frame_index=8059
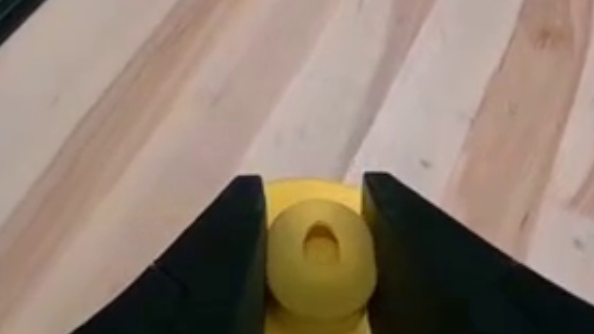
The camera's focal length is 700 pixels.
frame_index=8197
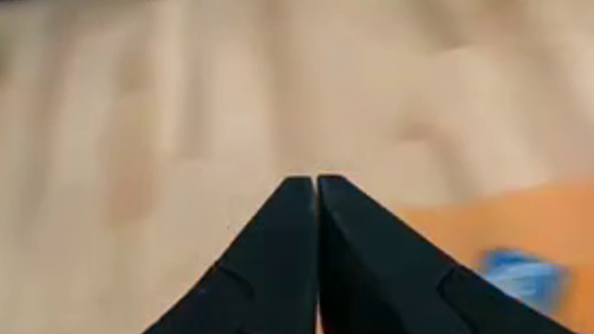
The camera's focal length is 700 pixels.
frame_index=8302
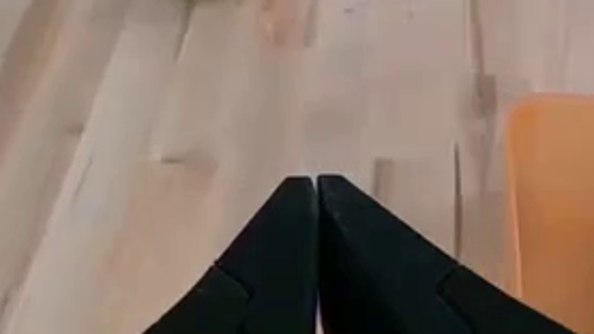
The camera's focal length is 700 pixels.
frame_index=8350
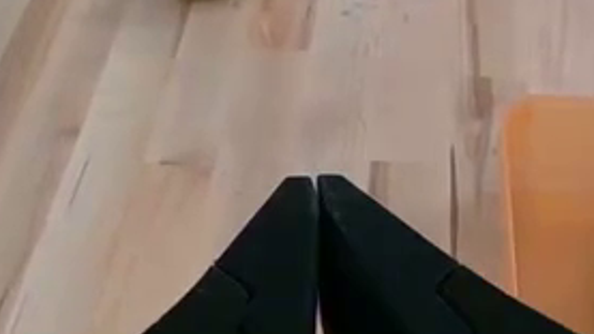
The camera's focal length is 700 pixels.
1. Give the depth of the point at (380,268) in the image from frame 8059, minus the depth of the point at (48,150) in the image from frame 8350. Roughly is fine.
-319 mm
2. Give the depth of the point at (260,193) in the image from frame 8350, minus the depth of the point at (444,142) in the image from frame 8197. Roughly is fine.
-124 mm
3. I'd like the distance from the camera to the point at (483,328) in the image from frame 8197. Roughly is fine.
65 mm
